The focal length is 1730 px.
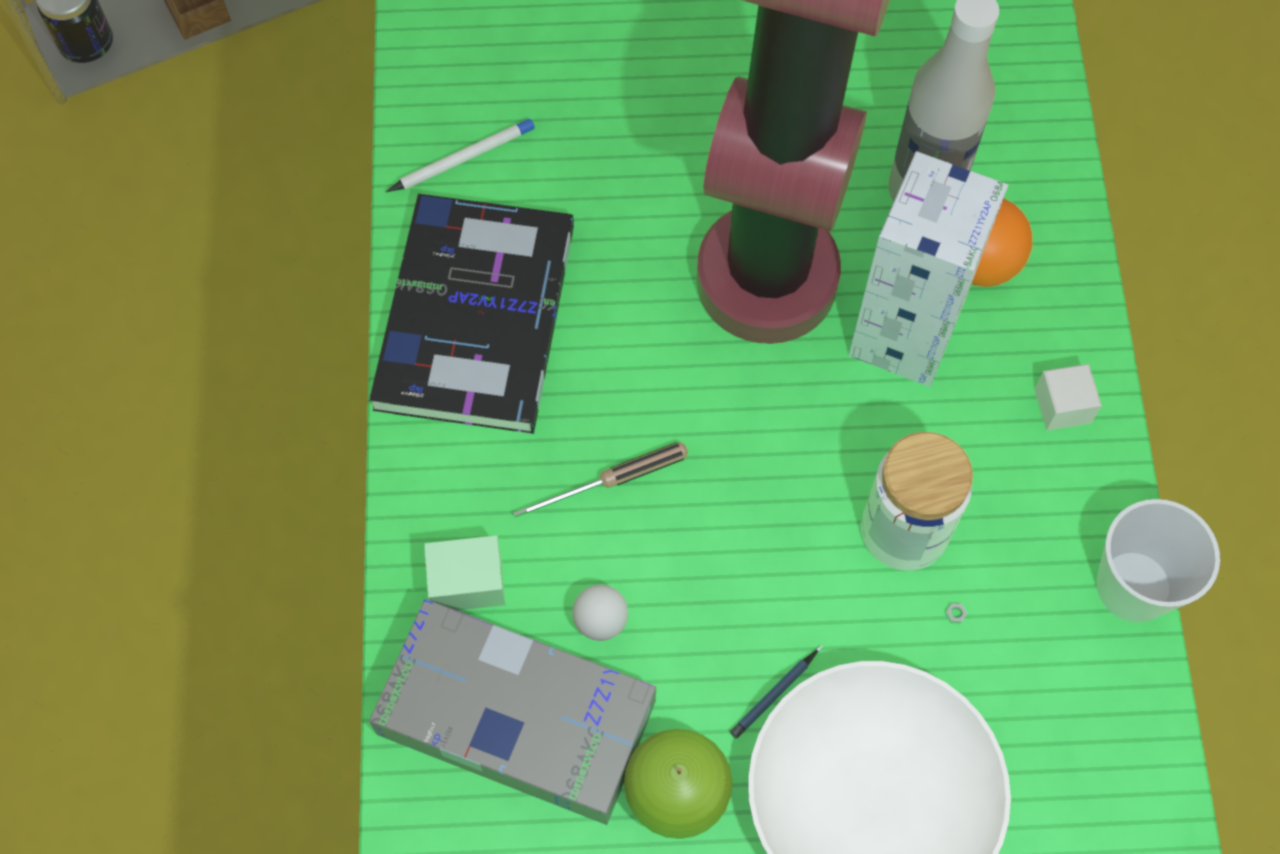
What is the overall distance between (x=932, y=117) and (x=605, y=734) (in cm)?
50.0

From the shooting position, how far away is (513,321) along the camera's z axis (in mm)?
1321

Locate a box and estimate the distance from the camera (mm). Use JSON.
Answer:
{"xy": [924, 267], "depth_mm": 1171}

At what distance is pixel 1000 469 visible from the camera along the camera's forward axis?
1294 mm

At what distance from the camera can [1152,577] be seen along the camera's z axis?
1.256 meters

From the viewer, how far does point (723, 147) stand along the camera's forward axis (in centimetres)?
115.0

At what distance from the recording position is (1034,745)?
1212 millimetres

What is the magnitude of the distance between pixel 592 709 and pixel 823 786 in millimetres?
170

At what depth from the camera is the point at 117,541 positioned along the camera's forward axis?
2.023 metres

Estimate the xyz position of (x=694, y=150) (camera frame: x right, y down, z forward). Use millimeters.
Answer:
(44, -224, 1404)

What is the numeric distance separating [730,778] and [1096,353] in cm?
44.7

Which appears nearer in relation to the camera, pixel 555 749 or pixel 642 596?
pixel 555 749

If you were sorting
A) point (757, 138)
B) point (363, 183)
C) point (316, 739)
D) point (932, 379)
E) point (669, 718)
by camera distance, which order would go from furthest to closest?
point (363, 183) > point (316, 739) > point (932, 379) > point (669, 718) > point (757, 138)

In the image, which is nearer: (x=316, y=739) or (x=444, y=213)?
(x=444, y=213)

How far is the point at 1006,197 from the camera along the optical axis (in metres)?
1.387

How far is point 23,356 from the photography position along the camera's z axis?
6.948ft

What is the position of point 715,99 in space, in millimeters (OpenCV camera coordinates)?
(62, -269, 1424)

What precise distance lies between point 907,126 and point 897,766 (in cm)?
47.1

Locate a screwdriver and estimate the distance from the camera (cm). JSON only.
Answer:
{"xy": [623, 472], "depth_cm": 127.8}
